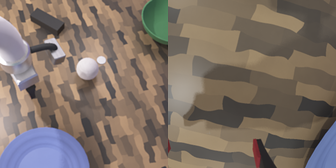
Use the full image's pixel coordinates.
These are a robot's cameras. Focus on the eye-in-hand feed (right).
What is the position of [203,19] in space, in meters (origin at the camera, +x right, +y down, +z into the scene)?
(-0.041, -0.057, 0.120)

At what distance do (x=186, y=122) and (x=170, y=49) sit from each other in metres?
0.073

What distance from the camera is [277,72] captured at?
139 mm

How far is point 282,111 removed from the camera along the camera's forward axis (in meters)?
0.148

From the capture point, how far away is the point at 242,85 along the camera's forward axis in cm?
13.7

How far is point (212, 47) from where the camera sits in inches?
4.97

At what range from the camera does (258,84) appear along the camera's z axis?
13.9 cm

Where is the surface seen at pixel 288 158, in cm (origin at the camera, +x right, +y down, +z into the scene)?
(4.6, 8.9, 16.4)

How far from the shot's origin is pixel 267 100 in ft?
0.470

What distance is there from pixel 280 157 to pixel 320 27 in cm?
14.8

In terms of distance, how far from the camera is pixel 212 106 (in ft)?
0.450

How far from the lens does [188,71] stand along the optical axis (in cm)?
12.7

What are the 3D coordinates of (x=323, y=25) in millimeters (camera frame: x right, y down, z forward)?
(76, -59, 137)

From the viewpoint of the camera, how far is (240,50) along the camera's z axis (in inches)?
5.13

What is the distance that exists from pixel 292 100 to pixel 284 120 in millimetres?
22
